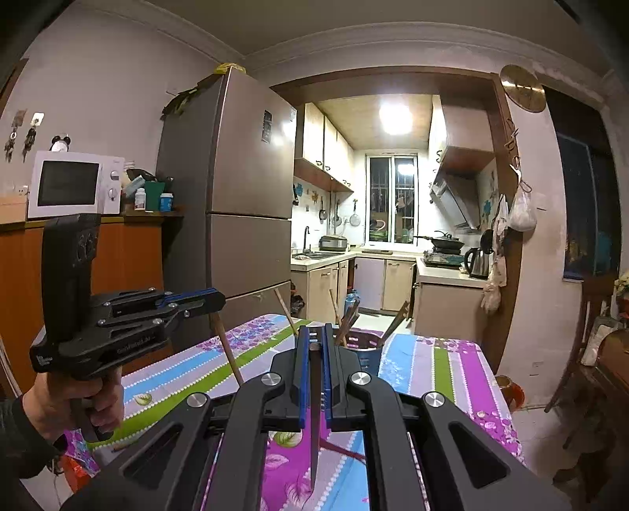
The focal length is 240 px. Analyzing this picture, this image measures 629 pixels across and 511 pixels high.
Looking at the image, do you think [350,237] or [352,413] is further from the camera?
[350,237]

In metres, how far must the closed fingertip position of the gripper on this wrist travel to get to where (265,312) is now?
1.10

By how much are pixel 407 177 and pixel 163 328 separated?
12.091 feet

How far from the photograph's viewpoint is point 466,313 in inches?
53.31

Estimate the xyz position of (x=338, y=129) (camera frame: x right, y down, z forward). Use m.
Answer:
(0.308, -1.703, 2.629)

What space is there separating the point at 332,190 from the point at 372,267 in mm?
1234

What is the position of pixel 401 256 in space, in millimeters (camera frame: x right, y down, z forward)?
(1107, -150, 2931)

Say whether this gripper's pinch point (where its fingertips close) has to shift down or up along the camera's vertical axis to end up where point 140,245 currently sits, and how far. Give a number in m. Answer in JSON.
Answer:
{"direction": "up", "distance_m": 0.127}

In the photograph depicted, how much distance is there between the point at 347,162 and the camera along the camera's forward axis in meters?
3.02

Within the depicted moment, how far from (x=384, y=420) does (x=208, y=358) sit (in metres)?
0.59

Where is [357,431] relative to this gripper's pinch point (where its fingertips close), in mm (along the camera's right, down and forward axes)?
(70, 229, 196)

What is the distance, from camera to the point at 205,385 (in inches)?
16.84

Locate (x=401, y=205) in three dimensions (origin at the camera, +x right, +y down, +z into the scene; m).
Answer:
(1.294, -0.921, 3.327)

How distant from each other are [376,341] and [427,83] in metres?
1.63

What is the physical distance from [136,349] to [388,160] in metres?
3.77

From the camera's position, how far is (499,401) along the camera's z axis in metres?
0.33

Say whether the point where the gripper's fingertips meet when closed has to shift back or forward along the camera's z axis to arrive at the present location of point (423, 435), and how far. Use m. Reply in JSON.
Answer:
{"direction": "back", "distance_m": 0.071}

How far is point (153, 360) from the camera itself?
0.88m

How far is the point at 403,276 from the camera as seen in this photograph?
2849 mm

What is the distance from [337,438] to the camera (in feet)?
1.02

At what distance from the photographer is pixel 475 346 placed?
1.980 ft

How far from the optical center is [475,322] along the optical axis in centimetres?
133.6

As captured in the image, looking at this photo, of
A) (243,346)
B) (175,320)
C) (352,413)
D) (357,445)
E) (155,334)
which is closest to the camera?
(352,413)

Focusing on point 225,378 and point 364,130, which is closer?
point 225,378

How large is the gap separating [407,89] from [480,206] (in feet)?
3.79

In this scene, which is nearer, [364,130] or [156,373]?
[156,373]

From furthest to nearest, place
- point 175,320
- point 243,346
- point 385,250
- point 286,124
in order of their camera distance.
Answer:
1. point 385,250
2. point 286,124
3. point 243,346
4. point 175,320
